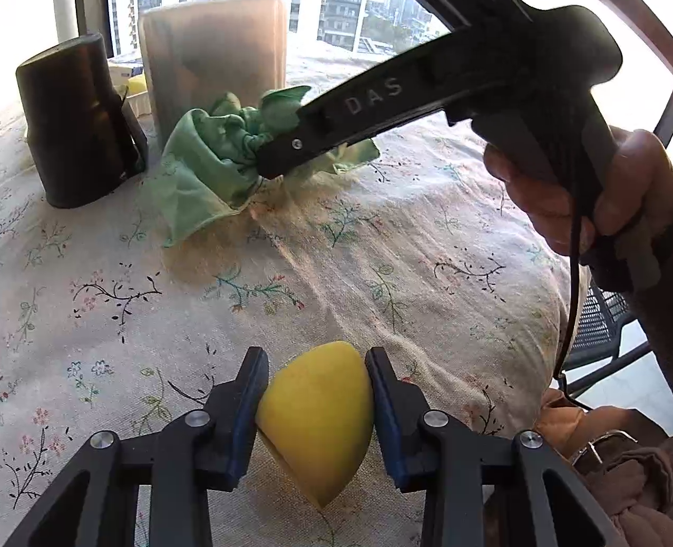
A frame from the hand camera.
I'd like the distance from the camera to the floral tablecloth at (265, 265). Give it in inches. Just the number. 6.7
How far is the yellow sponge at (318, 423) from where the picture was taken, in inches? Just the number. 3.5
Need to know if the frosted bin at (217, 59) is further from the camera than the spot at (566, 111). yes
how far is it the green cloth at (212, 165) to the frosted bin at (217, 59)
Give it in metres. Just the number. 0.086
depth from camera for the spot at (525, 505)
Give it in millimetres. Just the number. 48
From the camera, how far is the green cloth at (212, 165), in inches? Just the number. 6.3
